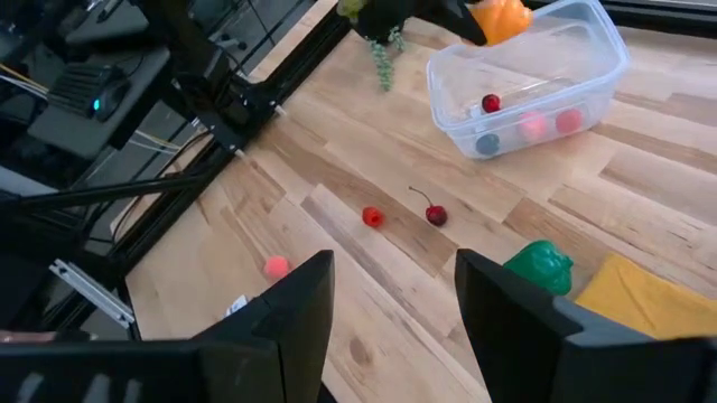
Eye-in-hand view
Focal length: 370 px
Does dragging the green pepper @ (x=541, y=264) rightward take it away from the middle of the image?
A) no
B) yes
B)
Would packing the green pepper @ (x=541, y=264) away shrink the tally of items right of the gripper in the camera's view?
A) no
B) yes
B)
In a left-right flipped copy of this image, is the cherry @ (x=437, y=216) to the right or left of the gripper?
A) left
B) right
A)
